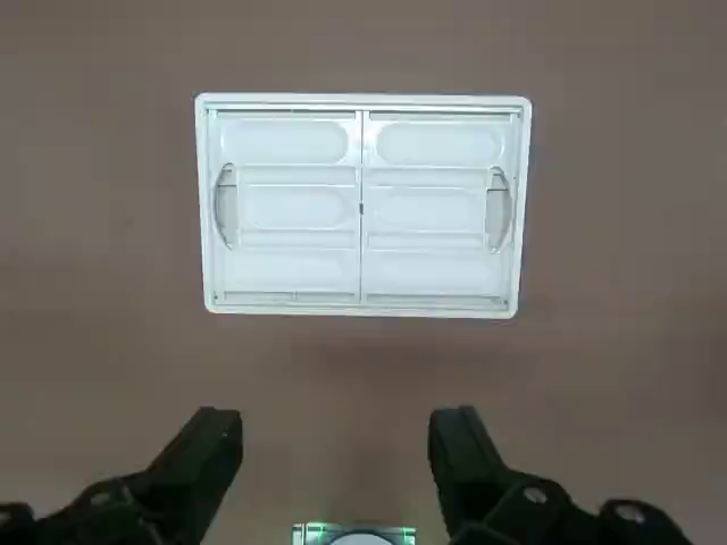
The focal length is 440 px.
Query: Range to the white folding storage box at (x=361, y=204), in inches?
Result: 23 inches.
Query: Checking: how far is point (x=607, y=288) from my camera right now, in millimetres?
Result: 610 millimetres.
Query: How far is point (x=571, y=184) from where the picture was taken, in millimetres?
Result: 586 millimetres.
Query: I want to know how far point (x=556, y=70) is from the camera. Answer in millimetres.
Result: 562 millimetres.
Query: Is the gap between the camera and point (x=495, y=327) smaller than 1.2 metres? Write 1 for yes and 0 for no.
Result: 1
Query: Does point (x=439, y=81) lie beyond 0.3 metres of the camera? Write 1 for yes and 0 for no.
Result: 1
